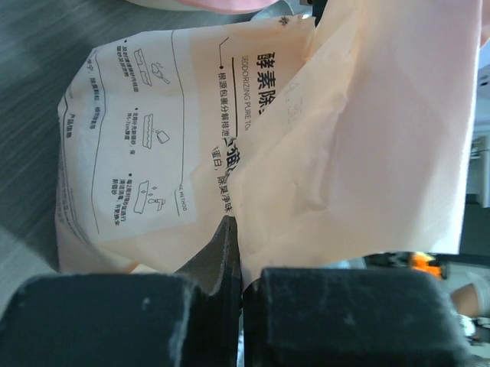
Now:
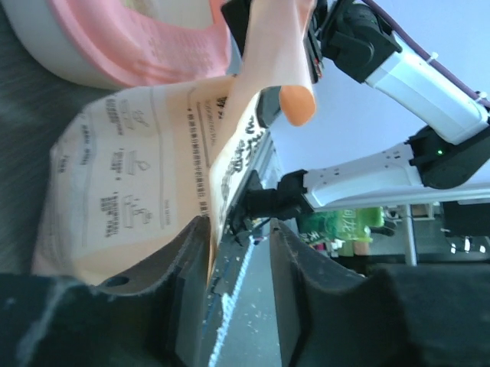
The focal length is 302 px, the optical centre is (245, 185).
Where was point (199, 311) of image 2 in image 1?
on the gripper
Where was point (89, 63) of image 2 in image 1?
out of view
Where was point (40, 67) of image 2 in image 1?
out of view
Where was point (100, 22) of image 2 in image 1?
out of view
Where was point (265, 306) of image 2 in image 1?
hidden
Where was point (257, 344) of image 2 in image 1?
hidden
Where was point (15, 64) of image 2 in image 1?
out of view
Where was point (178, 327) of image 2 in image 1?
on the gripper
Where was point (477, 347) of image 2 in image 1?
on the gripper
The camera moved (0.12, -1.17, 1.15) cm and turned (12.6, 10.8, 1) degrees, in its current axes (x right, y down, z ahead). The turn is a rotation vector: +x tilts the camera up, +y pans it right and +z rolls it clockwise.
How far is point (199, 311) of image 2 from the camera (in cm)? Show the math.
In image 1: it moves with the camera, so can't triangulate
Depth ≈ 11.2 cm
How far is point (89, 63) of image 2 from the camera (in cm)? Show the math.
In image 1: out of view, so can't triangulate
Depth ≈ 22.3 cm
